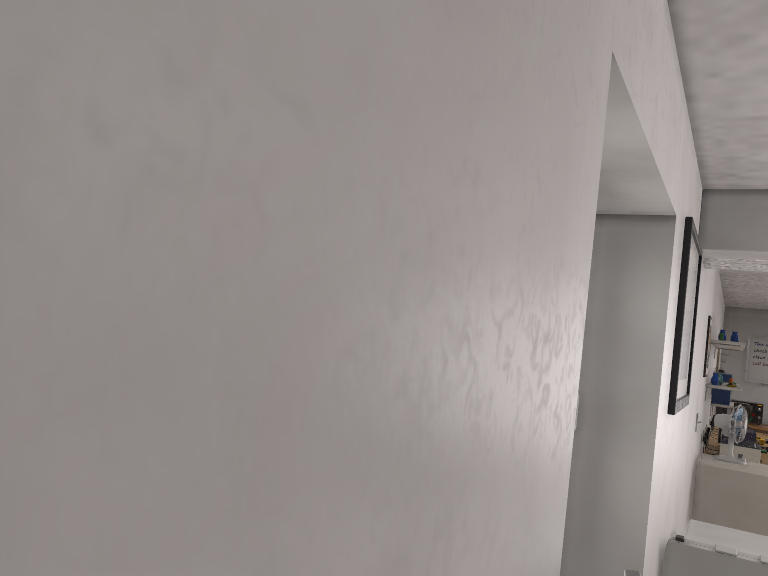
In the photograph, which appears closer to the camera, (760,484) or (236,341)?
(236,341)

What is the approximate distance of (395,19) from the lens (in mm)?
386

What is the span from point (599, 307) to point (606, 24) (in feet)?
4.172

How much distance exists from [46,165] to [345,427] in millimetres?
223

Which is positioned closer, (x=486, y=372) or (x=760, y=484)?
(x=486, y=372)

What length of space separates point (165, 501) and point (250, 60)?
0.613 ft

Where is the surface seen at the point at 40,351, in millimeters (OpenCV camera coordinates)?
(-109, 20, 205)

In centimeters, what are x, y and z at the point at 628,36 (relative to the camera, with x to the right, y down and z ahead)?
(39.8, -40.9, 105.0)

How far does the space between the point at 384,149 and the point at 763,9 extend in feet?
4.657

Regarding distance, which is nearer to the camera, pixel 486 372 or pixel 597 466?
pixel 486 372

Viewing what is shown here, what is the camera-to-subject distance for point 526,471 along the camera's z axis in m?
0.713

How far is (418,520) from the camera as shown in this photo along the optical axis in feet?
1.542

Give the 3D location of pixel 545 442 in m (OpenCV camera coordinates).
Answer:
(0.194, 0.186, 0.777)

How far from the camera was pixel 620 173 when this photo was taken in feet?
5.187

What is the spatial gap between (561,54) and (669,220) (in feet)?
4.686

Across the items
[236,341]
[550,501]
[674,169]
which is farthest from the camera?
[674,169]

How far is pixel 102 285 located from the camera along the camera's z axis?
0.223 metres

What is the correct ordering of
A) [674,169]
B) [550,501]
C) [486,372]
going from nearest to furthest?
1. [486,372]
2. [550,501]
3. [674,169]

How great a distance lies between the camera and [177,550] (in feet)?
0.865

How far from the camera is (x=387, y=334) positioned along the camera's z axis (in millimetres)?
407

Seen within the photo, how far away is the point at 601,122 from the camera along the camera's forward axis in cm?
91.8

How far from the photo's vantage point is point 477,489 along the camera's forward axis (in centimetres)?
57.7

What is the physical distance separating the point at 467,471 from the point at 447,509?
0.044 metres
